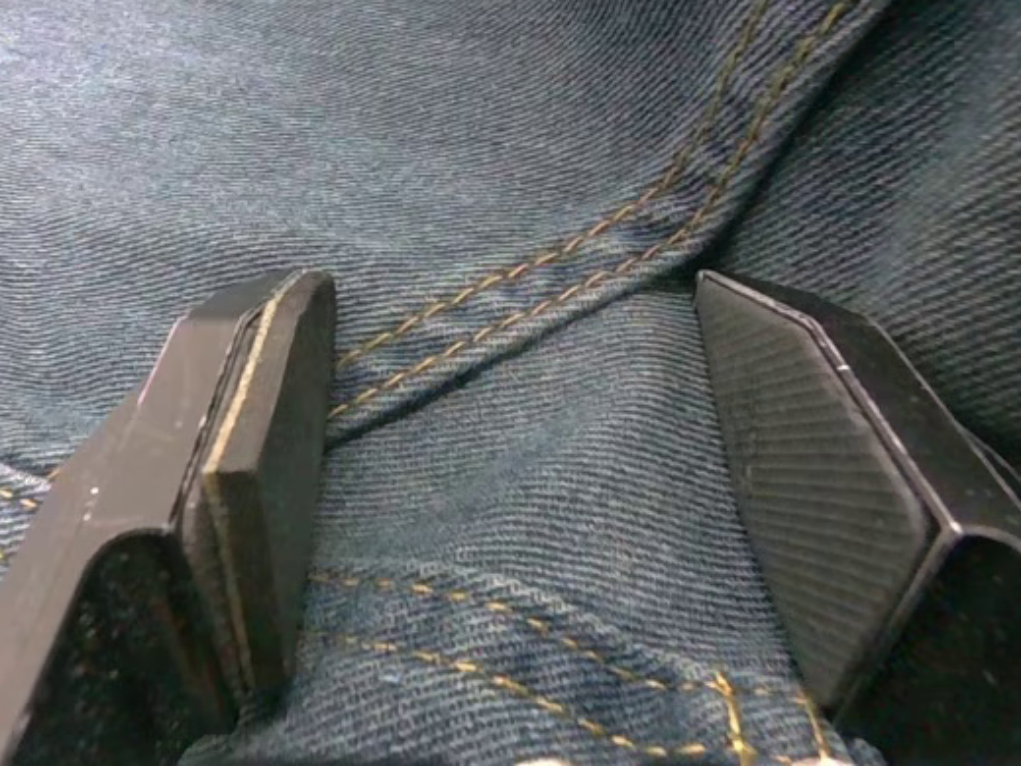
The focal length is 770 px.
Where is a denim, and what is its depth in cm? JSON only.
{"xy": [501, 73], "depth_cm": 11.8}
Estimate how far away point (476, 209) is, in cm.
10.8
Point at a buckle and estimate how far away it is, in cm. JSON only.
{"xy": [925, 580], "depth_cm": 5.8}
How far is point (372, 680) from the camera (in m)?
0.07
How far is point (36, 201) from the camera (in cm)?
11.5
